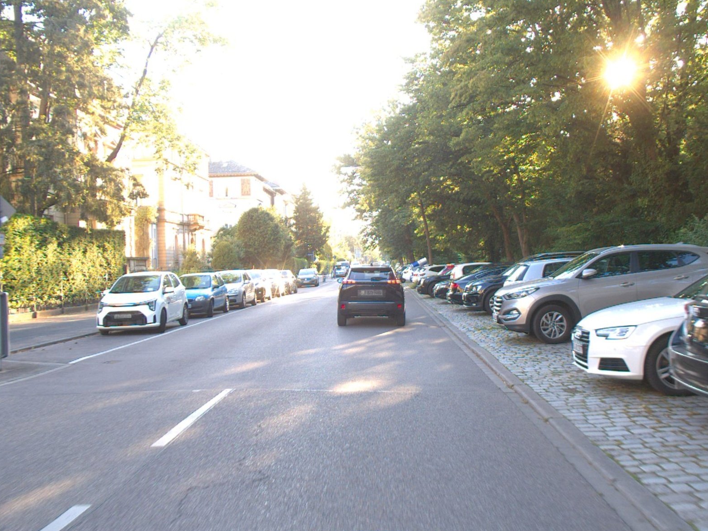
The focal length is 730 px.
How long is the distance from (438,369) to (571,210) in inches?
660

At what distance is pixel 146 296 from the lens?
18.1m

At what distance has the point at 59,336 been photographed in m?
18.0

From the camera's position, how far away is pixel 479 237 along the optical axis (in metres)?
47.4

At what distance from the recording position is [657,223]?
21710 millimetres

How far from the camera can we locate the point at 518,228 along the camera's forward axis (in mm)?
39865

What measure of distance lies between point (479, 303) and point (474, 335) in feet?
17.4

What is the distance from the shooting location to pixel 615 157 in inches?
989

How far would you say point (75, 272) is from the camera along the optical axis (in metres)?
27.2

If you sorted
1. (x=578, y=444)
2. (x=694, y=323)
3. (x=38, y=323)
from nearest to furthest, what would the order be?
(x=578, y=444) < (x=694, y=323) < (x=38, y=323)

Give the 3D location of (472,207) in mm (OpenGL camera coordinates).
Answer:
(7339, 3395, -44963)

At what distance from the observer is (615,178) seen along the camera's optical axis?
2500 cm

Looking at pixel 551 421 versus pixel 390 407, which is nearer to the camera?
pixel 551 421

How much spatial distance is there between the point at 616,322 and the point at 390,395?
2.77 meters

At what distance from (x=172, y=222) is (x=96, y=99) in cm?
3553

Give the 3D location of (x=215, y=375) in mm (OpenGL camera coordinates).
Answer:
(-2013, -1530, -10613)

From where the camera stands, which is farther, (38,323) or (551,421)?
(38,323)

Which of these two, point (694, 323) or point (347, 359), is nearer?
point (694, 323)

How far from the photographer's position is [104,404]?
28.3 feet

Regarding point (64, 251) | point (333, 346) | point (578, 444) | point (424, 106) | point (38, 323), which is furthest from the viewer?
point (424, 106)

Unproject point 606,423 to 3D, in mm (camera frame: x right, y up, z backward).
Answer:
(2425, -1445, -7027)

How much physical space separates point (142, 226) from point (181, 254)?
6.44m

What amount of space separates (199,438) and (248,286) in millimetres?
22917
